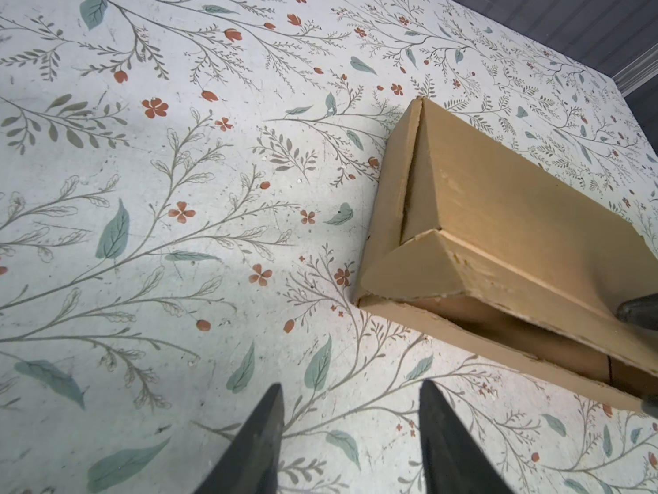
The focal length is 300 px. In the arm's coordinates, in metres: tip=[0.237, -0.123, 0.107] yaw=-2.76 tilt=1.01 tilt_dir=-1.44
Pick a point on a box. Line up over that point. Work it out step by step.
Box: at (501, 264)
Going straight down, the gripper lands at: (285, 401)
Error right in the picture ≈ 0.089 m
Error up in the picture ≈ 0.058 m
Picture right, in the arm's axes = (cos(yaw), sin(yaw)) = (cos(-2.76), sin(-2.76)) = (-0.928, -0.372)
Picture up, in the arm's axes = (-sin(yaw), cos(yaw)) = (0.372, -0.928)
Move = error right × picture right + error up × picture up = 0.089 × (-0.928, -0.372) + 0.058 × (0.372, -0.928) = (-0.061, -0.087) m
New position = tip + move = (0.237, -0.123) + (-0.061, -0.087) = (0.176, -0.210) m
Distance to move = √((-0.061)² + (-0.087)²) = 0.106 m
Lined up to begin with (within 0.02 m)? 0.106 ≥ 0.02, so no
